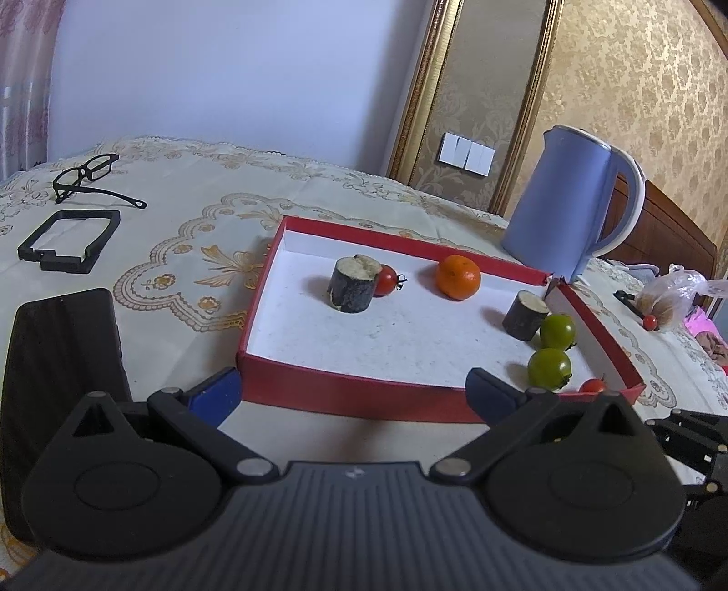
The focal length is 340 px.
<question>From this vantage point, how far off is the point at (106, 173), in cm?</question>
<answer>It's about 39.3 centimeters away.</answer>
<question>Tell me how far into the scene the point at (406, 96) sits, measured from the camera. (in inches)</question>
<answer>Somewhere near 32.6 inches.</answer>
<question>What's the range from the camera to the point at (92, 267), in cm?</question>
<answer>I'd estimate 21.8 centimeters.</answer>
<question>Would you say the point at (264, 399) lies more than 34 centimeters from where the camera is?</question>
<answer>Nope</answer>
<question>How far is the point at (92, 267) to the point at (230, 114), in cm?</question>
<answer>About 82.1 centimeters.</answer>
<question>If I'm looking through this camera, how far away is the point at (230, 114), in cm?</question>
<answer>Somewhere near 85.8 centimeters.</answer>
